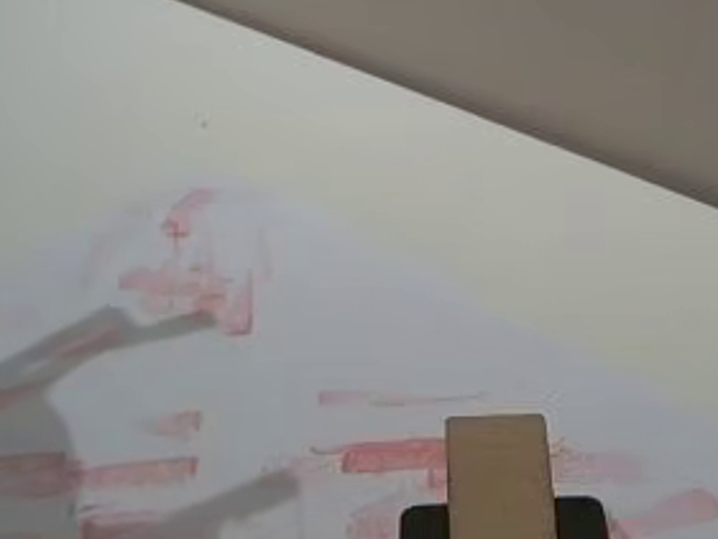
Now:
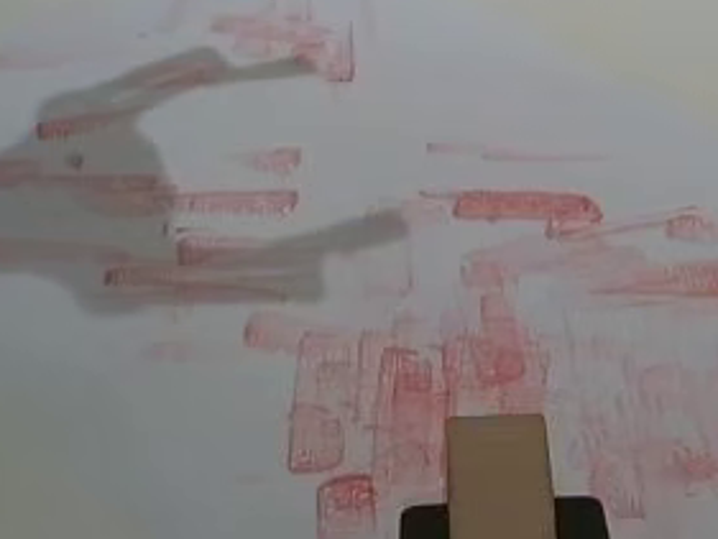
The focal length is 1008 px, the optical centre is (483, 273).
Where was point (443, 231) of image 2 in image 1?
[332, 488]
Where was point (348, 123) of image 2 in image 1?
[246, 380]
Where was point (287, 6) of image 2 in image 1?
[191, 256]
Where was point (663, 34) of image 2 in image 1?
[543, 256]
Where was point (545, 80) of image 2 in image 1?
[432, 316]
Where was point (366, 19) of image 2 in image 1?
[266, 265]
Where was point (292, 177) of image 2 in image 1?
[192, 442]
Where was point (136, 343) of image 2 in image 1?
out of view
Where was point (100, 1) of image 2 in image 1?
[16, 265]
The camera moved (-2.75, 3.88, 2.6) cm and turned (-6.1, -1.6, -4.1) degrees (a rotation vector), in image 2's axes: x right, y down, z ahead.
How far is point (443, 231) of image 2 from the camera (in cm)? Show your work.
Match in image 1: (332, 488)
Lens distortion: small
With the camera's turn undone = (332, 488) rotated by (6.1, 1.6, 4.1) degrees = (352, 367)
Disparity in y = 367 − 231 = 136 px
Pixels from centre = 367 − 273 = 94 px
Depth = (focal length × move down − pixels from centre × move ahead) ÷ disparity = (1008 × 3.88 − 94 × 2.6) ÷ 136 = (3911.04 − 244.4) ÷ 136 = 3666.64 ÷ 136 = 27.0 cm
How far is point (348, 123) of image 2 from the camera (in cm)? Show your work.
Match in image 1: (246, 380)
Lens distortion: small
With the camera's turn undone = (246, 380) rotated by (6.1, 1.6, 4.1) degrees = (273, 256)
Disparity in y = 256 − 123 = 133 px
Pixels from centre = 256 − 273 = -17 px
Depth = (focal length × move down − pixels from centre × move ahead) ÷ disparity = (1008 × 3.88 − (-17) × 2.6) ÷ 133 = (3911.04 − (-44.2)) ÷ 133 = 3955.24 ÷ 133 = 29.7 cm
